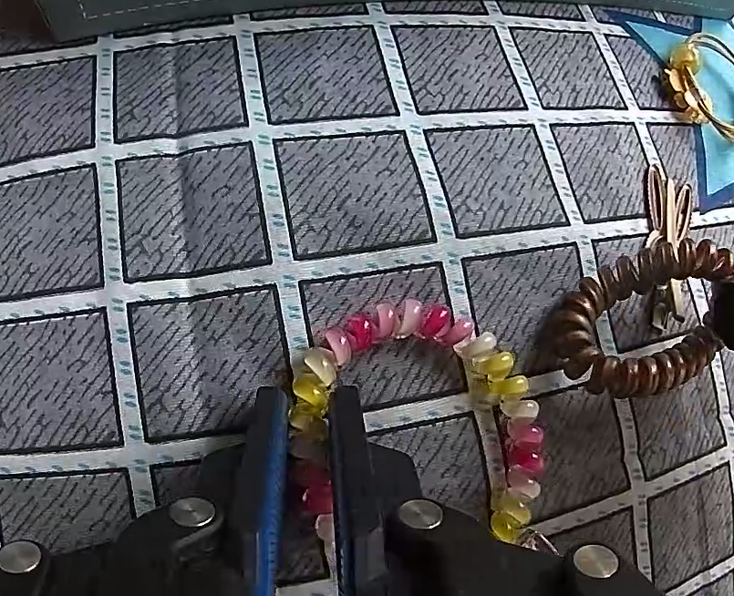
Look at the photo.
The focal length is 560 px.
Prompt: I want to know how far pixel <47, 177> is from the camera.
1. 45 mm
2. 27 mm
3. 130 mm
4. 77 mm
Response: 3

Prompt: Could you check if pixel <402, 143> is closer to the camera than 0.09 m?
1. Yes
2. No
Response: 2

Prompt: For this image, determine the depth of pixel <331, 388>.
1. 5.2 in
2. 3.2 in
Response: 1

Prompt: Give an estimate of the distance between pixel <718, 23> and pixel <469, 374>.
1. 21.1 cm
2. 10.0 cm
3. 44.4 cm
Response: 1

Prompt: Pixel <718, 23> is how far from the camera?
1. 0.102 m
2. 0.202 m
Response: 2

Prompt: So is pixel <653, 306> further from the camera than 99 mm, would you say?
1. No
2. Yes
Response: 2

